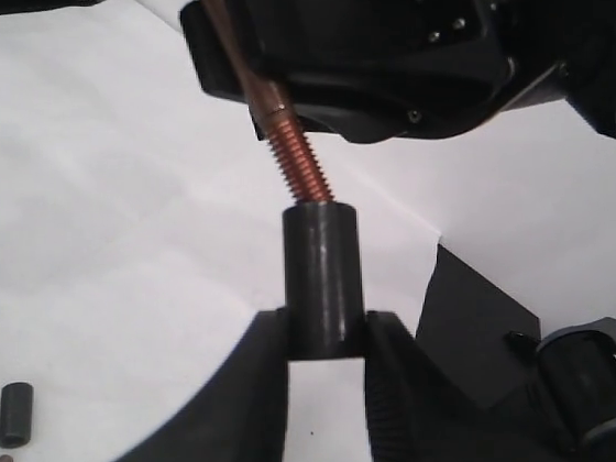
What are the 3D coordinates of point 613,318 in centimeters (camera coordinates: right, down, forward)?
(42.1, 12.0, 75.4)

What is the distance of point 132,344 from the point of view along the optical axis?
43.3cm

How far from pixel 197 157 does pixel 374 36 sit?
0.51 meters

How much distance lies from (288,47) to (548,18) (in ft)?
0.26

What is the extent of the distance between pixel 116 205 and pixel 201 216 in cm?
8.8

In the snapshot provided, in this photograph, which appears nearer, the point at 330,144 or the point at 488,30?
the point at 488,30

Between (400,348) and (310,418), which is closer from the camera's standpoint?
(400,348)

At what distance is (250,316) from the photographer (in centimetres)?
51.6

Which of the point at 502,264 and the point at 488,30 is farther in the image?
the point at 502,264

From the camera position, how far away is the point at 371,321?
10.9 cm

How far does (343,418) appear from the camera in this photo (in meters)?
0.49

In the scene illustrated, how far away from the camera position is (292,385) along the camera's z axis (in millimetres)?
484

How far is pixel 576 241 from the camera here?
731 mm

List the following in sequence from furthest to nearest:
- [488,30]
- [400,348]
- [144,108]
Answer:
1. [144,108]
2. [488,30]
3. [400,348]

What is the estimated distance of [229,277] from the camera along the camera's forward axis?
53.6 centimetres

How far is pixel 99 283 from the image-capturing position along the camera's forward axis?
456 mm

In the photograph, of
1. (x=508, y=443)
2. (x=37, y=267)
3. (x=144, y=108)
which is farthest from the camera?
(x=144, y=108)

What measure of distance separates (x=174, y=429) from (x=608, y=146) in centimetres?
71.8

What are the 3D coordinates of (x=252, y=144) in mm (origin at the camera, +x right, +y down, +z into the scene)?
(-75, -117, 729)

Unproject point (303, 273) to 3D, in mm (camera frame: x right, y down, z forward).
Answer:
(-1, 9, 121)

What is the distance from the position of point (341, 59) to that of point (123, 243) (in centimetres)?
39.7

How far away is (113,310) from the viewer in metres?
0.45
